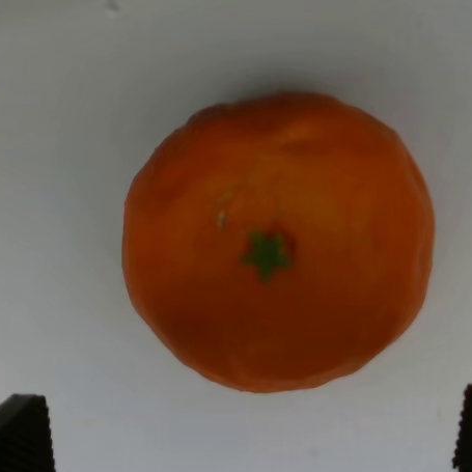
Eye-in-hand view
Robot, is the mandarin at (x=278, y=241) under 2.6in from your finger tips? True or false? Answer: True.
